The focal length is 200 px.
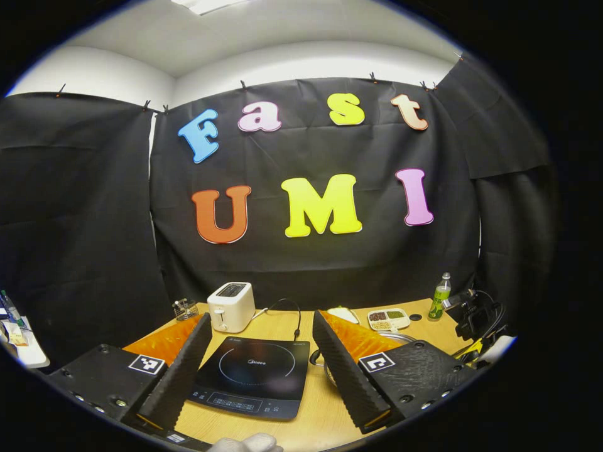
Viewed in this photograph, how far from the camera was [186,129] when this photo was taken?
840mm

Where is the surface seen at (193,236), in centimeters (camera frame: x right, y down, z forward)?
(-50.6, 5.6, 85.2)

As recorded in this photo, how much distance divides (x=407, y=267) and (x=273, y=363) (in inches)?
28.77

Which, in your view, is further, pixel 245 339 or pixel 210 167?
pixel 210 167

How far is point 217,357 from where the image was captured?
38.2cm

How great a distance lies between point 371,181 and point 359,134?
27.3 centimetres

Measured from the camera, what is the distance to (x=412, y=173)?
2.683ft

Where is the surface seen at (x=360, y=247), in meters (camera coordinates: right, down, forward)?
(0.258, 0.100, 0.838)

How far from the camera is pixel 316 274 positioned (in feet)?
2.744

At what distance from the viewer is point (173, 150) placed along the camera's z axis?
84.0cm

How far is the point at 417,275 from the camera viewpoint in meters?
0.828

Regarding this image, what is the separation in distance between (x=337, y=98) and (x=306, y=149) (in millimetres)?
401

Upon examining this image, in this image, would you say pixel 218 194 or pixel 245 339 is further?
pixel 218 194

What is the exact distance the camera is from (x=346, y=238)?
33.24 inches

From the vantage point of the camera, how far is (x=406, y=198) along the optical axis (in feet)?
2.697

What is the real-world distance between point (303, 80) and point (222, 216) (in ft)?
3.146

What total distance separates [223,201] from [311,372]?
0.825m

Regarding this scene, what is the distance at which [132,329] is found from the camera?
1.861 feet

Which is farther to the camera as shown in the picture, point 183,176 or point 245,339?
point 183,176

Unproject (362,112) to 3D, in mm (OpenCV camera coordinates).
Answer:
(343, -652, 845)

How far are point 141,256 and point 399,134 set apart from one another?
4.704ft
